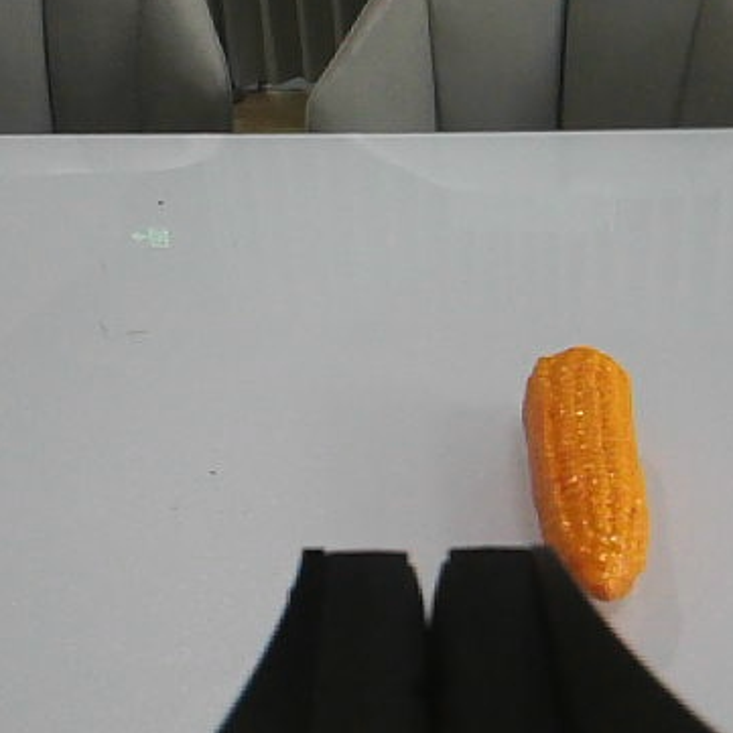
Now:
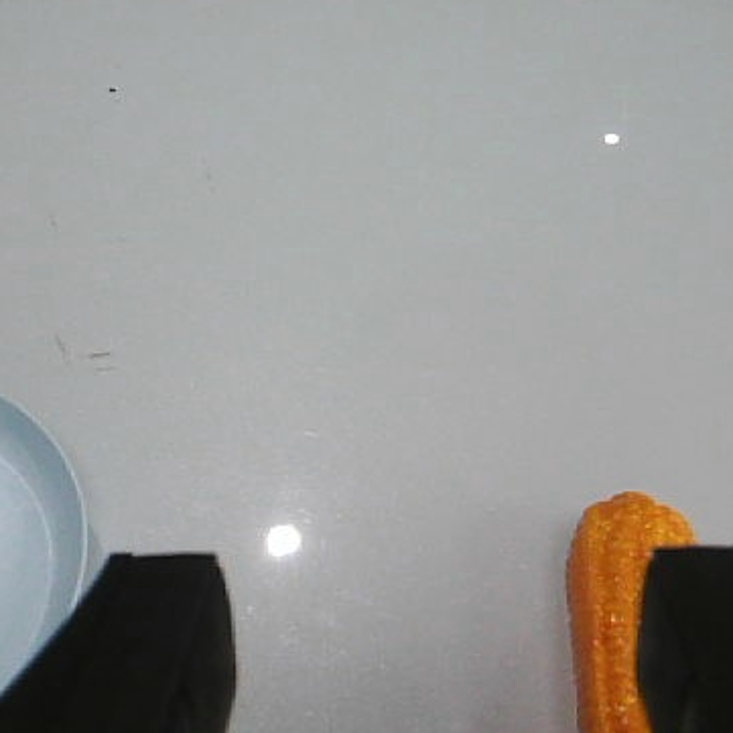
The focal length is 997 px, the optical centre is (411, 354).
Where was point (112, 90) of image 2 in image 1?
[161, 203]
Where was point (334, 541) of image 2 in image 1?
[328, 422]
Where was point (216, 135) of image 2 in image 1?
[242, 224]
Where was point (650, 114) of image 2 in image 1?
[595, 208]
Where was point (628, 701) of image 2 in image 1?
[571, 443]
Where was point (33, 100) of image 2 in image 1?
[93, 209]
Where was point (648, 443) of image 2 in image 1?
hidden
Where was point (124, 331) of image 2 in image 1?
[158, 320]
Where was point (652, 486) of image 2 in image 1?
hidden
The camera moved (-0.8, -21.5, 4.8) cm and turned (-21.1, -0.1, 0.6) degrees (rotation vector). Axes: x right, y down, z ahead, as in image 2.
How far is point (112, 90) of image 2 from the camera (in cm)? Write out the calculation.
Match in image 1: (161, 203)
Lens distortion: small
Corrected for the turn = (161, 203) rotated by (21.1, 0.1, -0.6) degrees = (125, -212)
Disparity in y = -212 - 90 = -302 px
Pixels from centre = -212 - 354 = -566 px
Depth = (focal length * move down - pixels from centre * move ahead) / disparity = (997 * (-21.5) - (-566) * 4.8) / (-302) = (-21435.5 - (-2716.8)) / (-302) = -18718.7 / (-302) = 62.0 cm
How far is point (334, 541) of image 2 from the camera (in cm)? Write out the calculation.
Match in image 1: (328, 422)
Lens distortion: small
Corrected for the turn = (328, 422) rotated by (21.1, 0.1, -0.6) degrees = (325, 46)
Disparity in y = 46 - 541 = -495 px
Pixels from centre = 46 - 354 = -308 px
Depth = (focal length * move down - pixels from centre * move ahead) / disparity = (997 * (-21.5) - (-308) * 4.8) / (-495) = (-21435.5 - (-1478.4)) / (-495) = -19957.1 / (-495) = 40.3 cm
